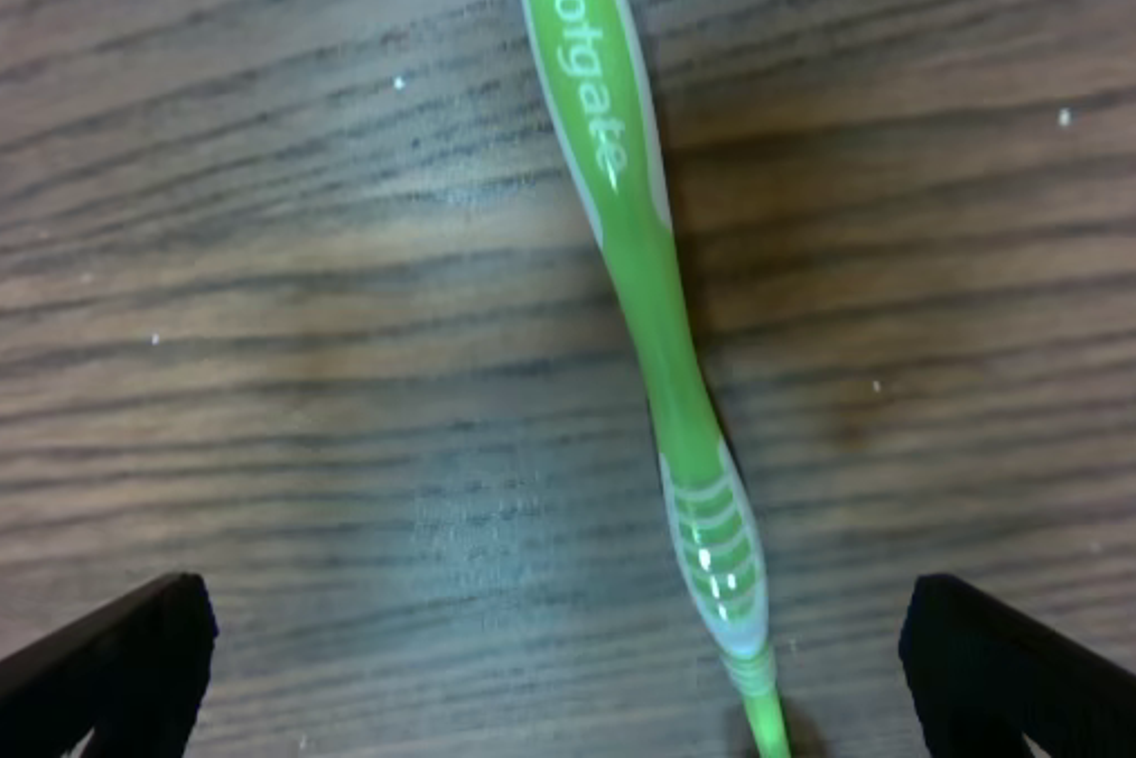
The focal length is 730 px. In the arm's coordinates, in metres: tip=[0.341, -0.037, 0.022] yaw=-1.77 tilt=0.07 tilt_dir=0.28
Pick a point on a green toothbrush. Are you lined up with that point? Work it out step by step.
Green toothbrush: at (576, 3)
Spot straight below the gripper: (553, 494)
Gap right in the picture ≈ 0.003 m
Gap up in the picture ≈ 0.075 m
Picture right, in the arm's axes = (cos(yaw), sin(yaw)) = (cos(-1.77), sin(-1.77)) = (-0.198, -0.980)
Picture up, in the arm's axes = (-sin(yaw), cos(yaw)) = (0.980, -0.198)
Move = gap right × picture right + gap up × picture up = 0.003 × (-0.198, -0.980) + 0.075 × (0.980, -0.198) = (0.073, -0.018) m
Target = tip + move = (0.341, -0.037) + (0.073, -0.018) = (0.414, -0.055) m
Length of the move = √(0.073² + (-0.018)²) = 0.075 m
Lined up (within 0.02 m)? 0.075 ≥ 0.02, so no
